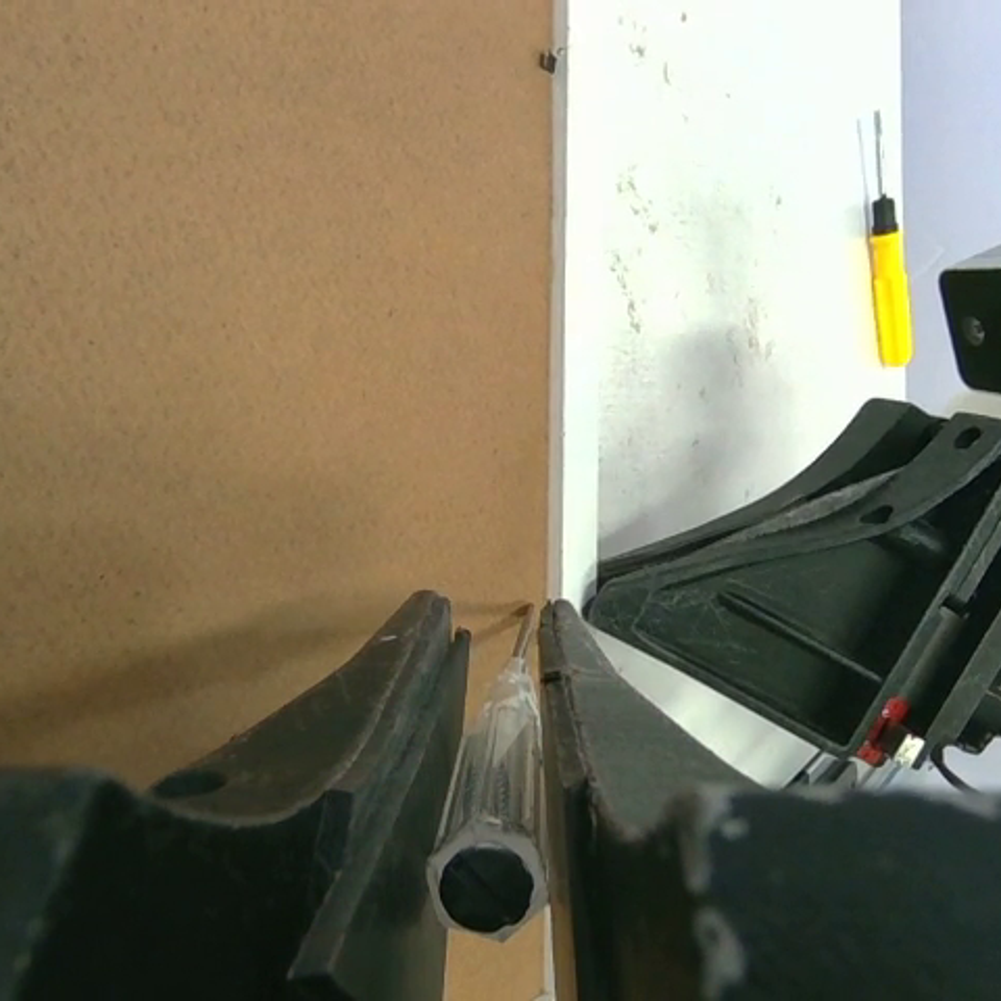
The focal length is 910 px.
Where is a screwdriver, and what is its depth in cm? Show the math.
Location: (885, 213)
Edges: (874, 115), (897, 365)
Size in pixels = sqrt((897 - 874)^2 + (365 - 115)^2) = 251 px
Actual size ≈ 14.4 cm
Depth = focal length * actual size / size in pixels = 910 * 14.4 / 251 = 52.2 cm
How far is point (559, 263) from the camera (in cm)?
24.4
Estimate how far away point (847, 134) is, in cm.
48.9
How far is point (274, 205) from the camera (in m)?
0.175
